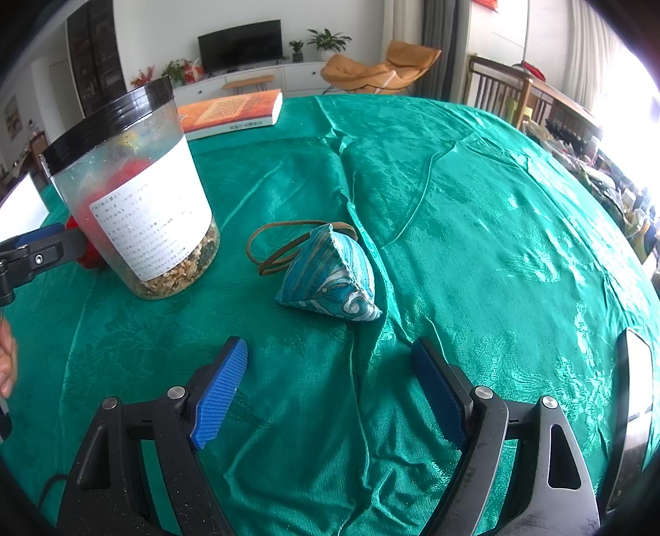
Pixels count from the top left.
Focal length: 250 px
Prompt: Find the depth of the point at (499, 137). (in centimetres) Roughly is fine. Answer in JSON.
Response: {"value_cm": 33}

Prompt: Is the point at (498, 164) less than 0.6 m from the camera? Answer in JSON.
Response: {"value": true}

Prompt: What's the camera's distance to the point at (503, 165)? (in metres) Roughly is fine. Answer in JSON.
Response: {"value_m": 0.25}

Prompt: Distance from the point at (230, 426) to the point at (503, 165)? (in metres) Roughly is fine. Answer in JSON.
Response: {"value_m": 0.37}

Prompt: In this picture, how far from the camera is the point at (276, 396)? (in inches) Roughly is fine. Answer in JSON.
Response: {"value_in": 4}

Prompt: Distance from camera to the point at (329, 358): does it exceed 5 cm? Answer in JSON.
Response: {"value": true}

